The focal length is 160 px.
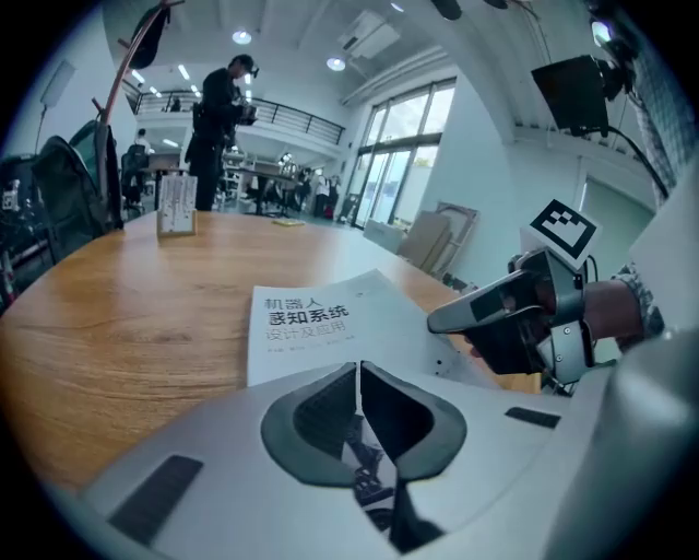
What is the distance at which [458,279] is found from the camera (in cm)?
225.5

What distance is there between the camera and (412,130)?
2910mm

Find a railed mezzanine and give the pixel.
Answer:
(283, 109)

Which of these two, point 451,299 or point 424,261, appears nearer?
point 451,299

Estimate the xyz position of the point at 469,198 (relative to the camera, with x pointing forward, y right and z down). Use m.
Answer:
(2.073, 1.738, -1.244)

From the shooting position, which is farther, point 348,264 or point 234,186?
point 234,186

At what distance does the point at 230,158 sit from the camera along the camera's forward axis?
12.454 ft

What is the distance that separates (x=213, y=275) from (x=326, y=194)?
5.191 m

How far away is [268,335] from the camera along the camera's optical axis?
5.51 inches

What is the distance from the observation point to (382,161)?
12.290ft

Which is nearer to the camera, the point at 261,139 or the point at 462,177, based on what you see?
the point at 462,177

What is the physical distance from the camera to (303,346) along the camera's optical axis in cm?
14.2

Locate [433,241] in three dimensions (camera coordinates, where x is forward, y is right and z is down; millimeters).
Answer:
(2418, 1228, -613)

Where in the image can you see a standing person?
(213, 103)

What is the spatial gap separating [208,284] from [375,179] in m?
4.699

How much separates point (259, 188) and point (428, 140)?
3.390 metres

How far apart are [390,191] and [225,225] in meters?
3.938

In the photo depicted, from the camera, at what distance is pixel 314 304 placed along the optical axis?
195 millimetres

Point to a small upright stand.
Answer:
[176,208]

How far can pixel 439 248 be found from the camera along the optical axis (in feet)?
7.657
